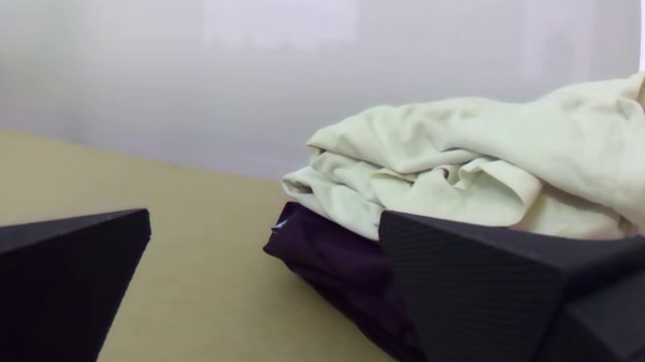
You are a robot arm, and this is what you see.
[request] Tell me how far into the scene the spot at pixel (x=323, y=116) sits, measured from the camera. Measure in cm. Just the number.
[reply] 66.8
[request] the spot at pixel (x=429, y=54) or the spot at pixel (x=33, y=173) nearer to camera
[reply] spot at pixel (x=33, y=173)
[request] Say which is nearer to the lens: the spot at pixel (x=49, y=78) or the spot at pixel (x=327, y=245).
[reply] spot at pixel (x=327, y=245)
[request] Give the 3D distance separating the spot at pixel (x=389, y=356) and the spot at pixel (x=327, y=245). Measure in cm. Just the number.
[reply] 10.2
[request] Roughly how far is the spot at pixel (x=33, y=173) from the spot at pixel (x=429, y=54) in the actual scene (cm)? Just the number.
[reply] 70.8
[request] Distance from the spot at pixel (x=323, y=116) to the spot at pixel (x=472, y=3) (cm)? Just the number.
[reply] 34.8
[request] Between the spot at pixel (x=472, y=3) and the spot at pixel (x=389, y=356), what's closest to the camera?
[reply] spot at pixel (x=389, y=356)
